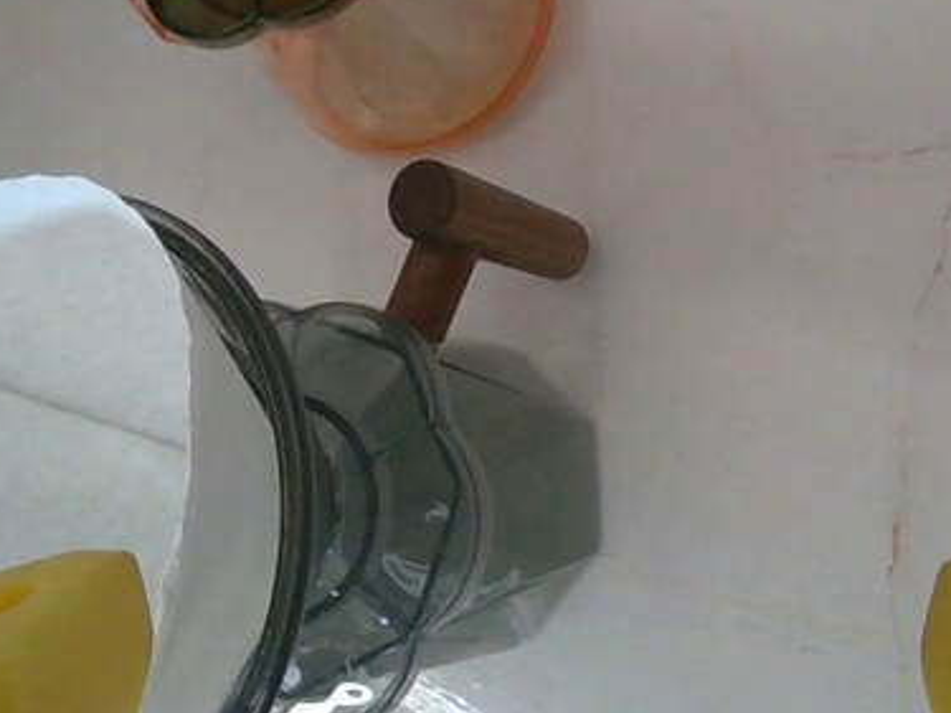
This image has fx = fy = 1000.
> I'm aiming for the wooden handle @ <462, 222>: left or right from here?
left
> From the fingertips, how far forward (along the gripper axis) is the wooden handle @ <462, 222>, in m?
0.142
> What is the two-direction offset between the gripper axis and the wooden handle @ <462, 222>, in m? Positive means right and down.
[-0.017, 0.027]
